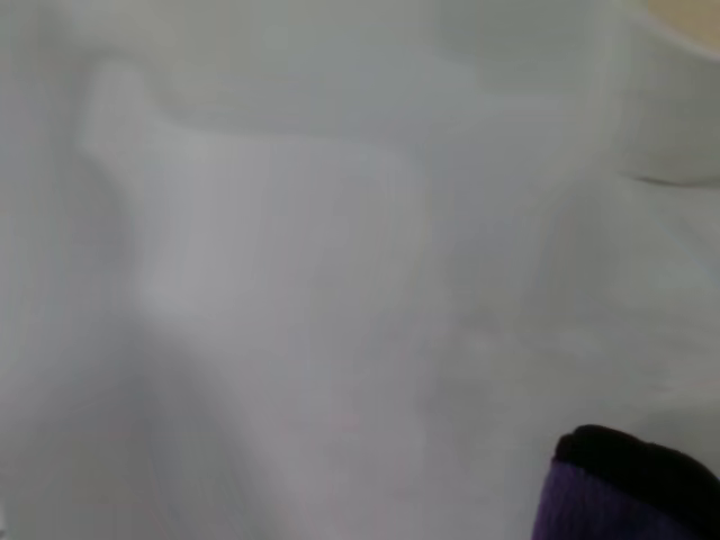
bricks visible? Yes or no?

No.

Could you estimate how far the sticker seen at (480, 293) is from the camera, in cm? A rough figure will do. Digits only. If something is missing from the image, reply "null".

null

